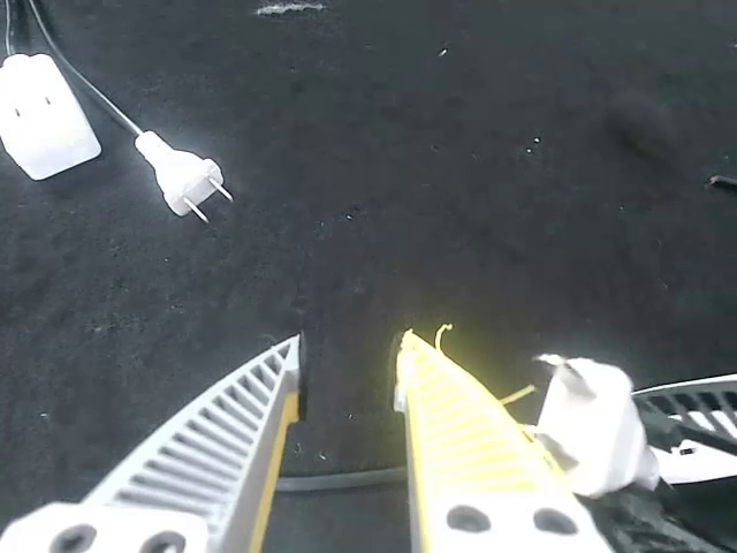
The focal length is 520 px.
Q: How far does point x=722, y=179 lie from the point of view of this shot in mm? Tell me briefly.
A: The camera depth at point x=722, y=179 is 228 millimetres.
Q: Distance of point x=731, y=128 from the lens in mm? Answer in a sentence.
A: From where the picture was taken, point x=731, y=128 is about 240 millimetres away.
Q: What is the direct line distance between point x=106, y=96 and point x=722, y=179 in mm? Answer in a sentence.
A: The segment joining point x=106, y=96 and point x=722, y=179 has a length of 279 millimetres.
